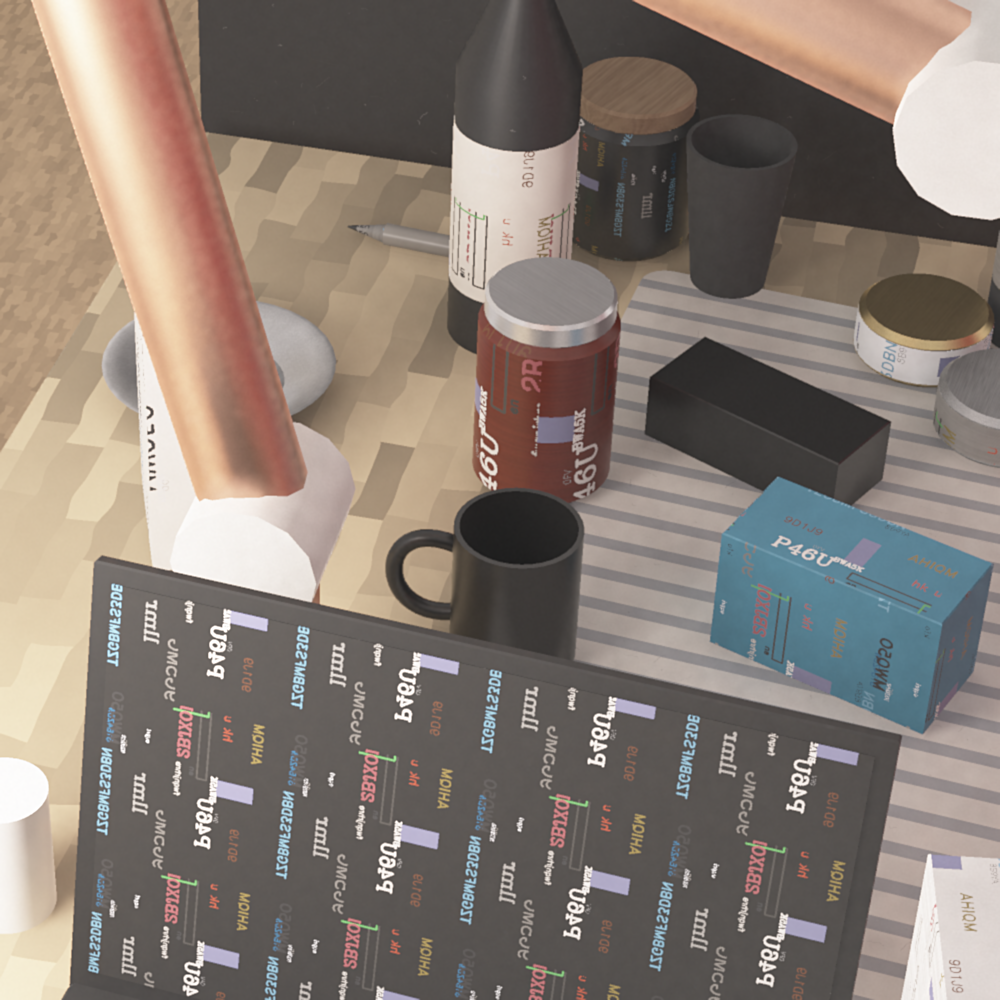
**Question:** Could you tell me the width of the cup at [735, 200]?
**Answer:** Around 6 cm.

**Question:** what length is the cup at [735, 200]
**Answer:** Around 12 cm.

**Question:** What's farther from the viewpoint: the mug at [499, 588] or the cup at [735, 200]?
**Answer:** The cup.

